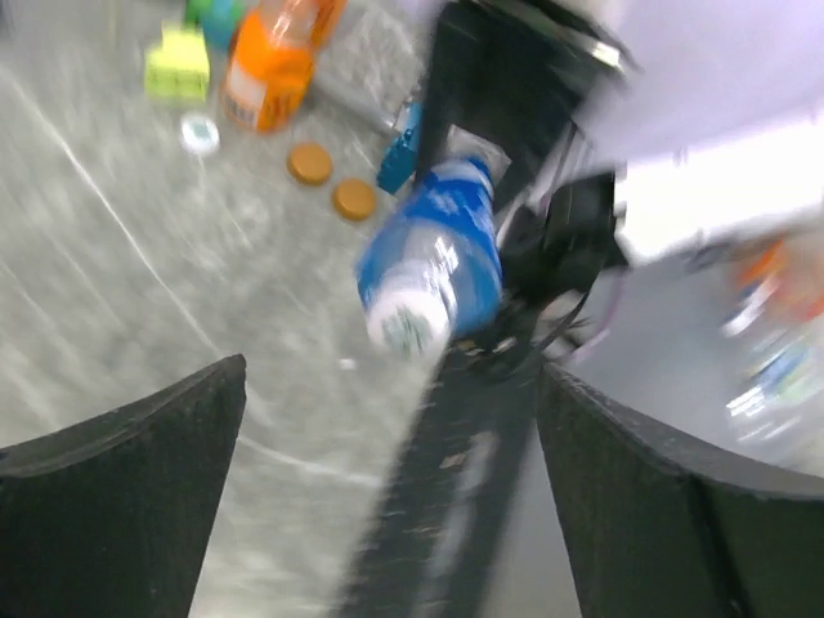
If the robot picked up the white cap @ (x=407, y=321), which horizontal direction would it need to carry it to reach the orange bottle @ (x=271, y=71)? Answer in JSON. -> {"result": "left"}
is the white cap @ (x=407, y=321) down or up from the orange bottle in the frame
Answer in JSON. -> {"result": "down"}
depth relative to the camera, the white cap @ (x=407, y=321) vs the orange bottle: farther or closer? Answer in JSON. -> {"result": "closer"}
